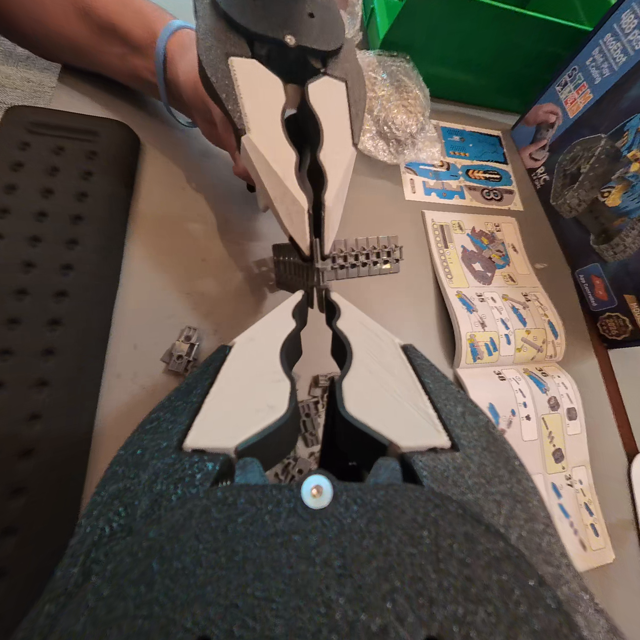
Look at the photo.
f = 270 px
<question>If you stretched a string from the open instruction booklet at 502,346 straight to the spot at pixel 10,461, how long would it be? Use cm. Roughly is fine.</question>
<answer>~39 centimeters</answer>
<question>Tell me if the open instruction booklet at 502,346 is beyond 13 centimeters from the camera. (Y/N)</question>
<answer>Y</answer>
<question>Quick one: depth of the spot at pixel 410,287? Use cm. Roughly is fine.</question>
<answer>It's about 29 centimeters away.</answer>
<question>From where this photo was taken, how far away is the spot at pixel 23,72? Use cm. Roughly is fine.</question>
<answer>Estimated at 99 centimeters.</answer>
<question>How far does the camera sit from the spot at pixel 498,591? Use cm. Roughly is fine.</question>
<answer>4 centimeters, roughly.</answer>
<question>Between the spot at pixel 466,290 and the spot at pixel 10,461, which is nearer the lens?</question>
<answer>The spot at pixel 10,461, it seems.</answer>
